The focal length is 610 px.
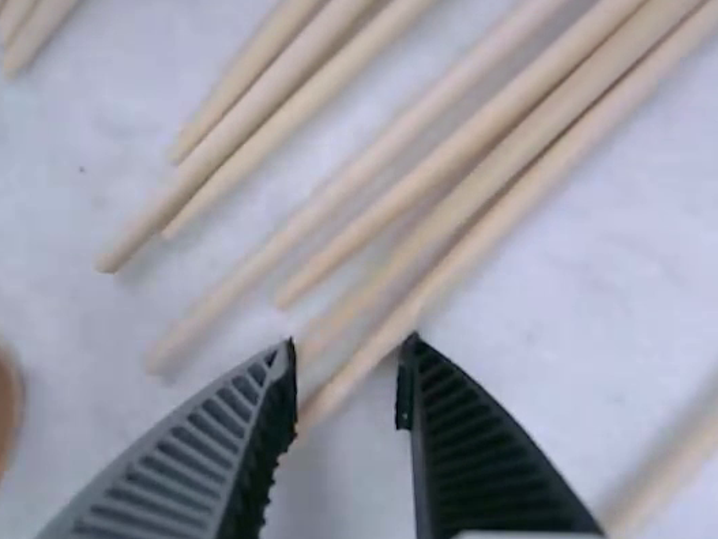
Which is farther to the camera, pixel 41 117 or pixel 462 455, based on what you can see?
pixel 41 117

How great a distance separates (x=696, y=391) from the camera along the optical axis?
0.13 metres

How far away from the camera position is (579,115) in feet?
0.40

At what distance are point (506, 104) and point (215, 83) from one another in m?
0.06

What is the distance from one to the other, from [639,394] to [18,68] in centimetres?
16.0

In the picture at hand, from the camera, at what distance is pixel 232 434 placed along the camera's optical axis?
0.327 ft

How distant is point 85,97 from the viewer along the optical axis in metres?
0.14

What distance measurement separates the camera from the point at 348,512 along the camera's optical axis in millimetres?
153

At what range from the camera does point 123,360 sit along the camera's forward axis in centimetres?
15.8

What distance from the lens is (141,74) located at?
138 millimetres

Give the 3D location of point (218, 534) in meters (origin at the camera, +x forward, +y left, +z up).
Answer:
(0.080, 0.018, -0.034)

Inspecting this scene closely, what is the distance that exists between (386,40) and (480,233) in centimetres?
4.4

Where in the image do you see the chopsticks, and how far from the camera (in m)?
(440, 172), 0.126 m

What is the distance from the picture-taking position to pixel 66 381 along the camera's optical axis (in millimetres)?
166

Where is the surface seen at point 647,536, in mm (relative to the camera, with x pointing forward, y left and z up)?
(136, -61, -57)

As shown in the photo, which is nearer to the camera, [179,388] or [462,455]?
[462,455]

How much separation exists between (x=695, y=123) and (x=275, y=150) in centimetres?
8.4
